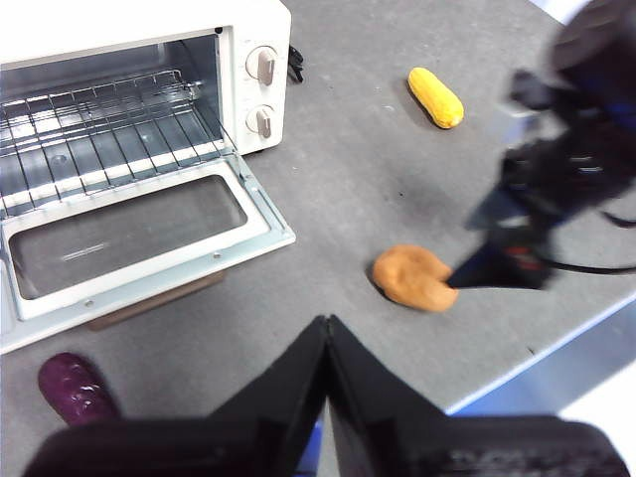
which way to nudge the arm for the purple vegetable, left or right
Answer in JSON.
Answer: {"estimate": "left"}
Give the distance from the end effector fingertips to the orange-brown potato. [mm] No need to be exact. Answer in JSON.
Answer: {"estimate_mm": 358}
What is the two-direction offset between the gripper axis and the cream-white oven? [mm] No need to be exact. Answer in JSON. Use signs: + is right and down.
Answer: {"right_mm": -74, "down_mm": -112}
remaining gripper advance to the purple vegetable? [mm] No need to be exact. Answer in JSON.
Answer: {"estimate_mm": 204}
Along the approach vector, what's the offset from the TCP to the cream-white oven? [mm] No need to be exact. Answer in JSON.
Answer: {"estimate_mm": 376}
